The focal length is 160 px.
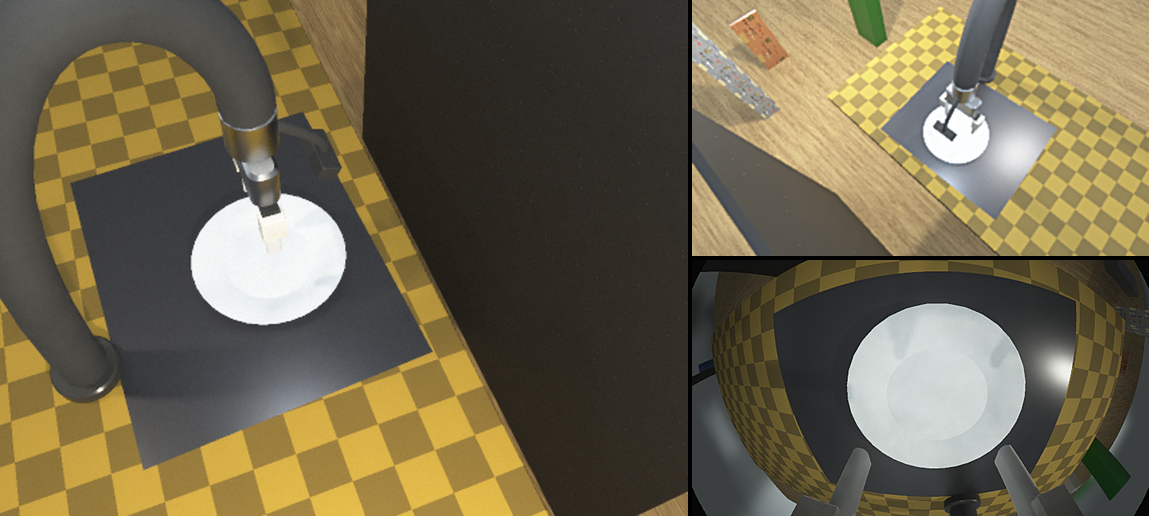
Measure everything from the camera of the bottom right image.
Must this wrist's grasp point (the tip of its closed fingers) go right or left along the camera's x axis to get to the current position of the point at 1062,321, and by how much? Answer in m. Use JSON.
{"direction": "right", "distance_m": 0.193}

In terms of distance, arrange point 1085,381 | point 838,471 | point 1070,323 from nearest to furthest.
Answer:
point 1070,323, point 1085,381, point 838,471

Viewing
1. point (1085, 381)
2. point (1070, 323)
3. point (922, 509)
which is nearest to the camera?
point (1070, 323)

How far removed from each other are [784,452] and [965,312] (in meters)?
0.507

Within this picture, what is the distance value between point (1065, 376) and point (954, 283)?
0.217m

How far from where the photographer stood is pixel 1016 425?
0.205 metres

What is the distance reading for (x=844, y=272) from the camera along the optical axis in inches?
5.48

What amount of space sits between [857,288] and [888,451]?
22.4 centimetres

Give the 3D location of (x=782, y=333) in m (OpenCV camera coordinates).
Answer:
(-0.224, -0.088, 0.169)

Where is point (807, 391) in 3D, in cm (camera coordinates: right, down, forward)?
(-18.1, 0.5, 20.4)

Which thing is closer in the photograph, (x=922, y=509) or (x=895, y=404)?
(x=895, y=404)

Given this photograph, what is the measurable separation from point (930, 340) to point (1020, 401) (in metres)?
0.138

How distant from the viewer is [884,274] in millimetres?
142

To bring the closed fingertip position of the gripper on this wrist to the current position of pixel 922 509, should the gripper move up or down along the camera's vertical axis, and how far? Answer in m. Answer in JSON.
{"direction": "down", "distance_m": 0.265}

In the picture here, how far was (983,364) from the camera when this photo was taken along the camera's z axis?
0.169 meters

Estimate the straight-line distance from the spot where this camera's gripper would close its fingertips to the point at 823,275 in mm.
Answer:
248

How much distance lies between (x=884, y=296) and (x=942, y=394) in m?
0.135

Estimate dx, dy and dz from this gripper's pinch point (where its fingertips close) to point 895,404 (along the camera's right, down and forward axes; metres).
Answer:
(-0.042, -0.030, 0.098)

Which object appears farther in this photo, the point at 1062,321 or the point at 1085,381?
the point at 1085,381

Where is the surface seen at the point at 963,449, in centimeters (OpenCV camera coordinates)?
(6.4, 9.1, 21.0)

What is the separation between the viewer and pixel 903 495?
0.290m

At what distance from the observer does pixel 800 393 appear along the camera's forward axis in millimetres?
206

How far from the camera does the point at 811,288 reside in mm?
145

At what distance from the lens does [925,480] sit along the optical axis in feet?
0.855

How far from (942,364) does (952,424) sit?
84 mm

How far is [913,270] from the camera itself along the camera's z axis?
0.456 feet

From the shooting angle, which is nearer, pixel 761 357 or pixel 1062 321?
pixel 1062 321
